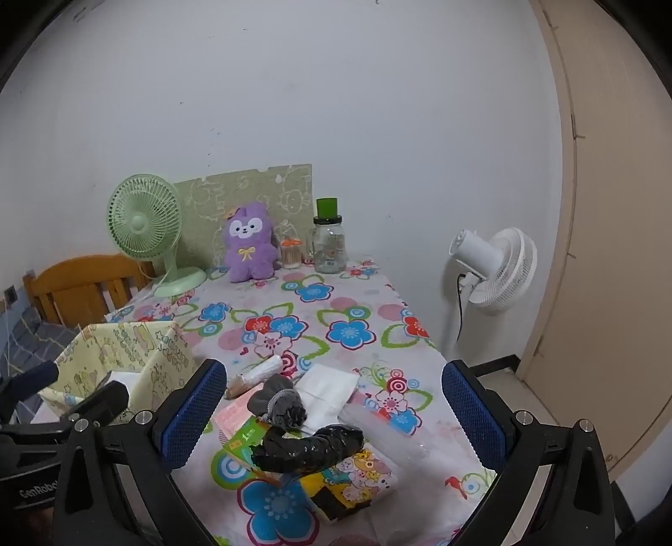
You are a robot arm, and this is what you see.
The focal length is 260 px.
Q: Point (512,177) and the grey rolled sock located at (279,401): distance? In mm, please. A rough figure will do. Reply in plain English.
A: Point (512,177) and the grey rolled sock located at (279,401) sit about 1053 millimeters from each other.
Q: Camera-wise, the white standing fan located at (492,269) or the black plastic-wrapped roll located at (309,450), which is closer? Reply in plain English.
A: Of the black plastic-wrapped roll located at (309,450) and the white standing fan located at (492,269), the one nearer the lens is the black plastic-wrapped roll.
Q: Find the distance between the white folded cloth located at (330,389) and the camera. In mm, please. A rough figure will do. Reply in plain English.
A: The depth of the white folded cloth located at (330,389) is 284 millimeters.
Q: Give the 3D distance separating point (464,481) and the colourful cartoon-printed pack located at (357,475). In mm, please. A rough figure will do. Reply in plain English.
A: The actual distance between point (464,481) and the colourful cartoon-printed pack located at (357,475) is close to 112 millimeters.
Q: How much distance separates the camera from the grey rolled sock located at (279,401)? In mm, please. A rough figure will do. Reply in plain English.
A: The range from the camera to the grey rolled sock located at (279,401) is 241 millimeters.
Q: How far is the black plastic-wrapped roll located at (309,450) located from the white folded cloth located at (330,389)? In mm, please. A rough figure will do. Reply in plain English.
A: Measured point to point, the black plastic-wrapped roll located at (309,450) and the white folded cloth located at (330,389) are 106 millimeters apart.
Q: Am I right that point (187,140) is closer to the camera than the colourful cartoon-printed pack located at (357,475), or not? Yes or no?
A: No.
